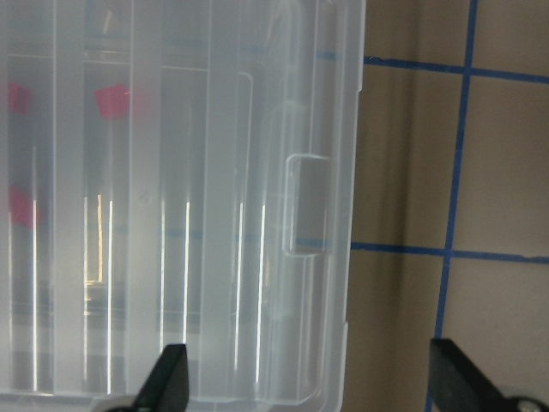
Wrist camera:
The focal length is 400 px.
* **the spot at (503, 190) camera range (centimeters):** 52.8
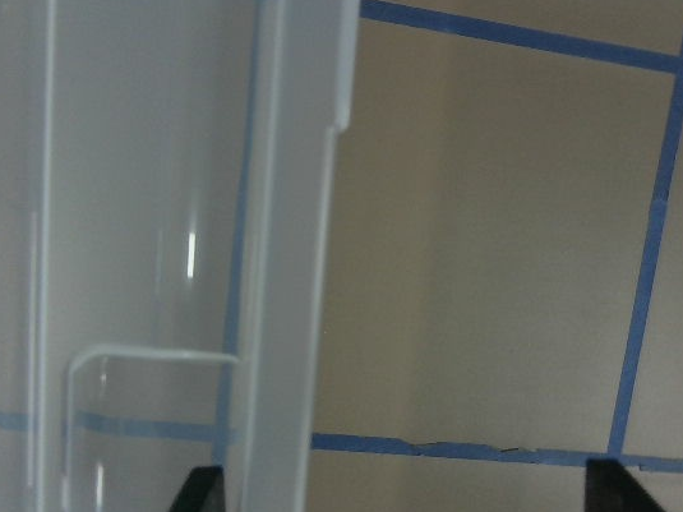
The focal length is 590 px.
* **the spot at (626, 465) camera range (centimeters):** 36.7
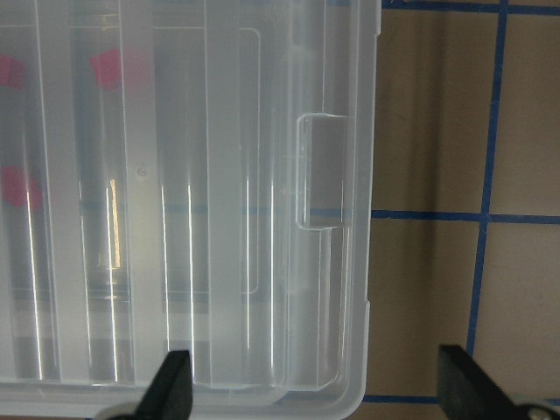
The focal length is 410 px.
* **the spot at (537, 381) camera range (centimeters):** 52.0
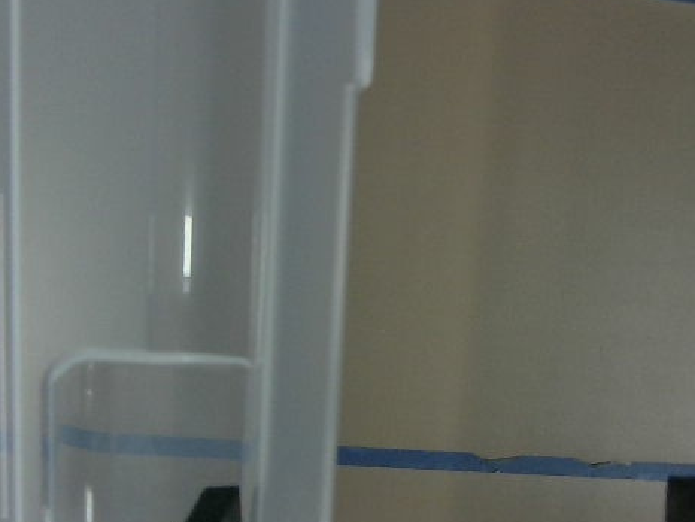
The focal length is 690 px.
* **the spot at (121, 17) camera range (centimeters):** 30.3
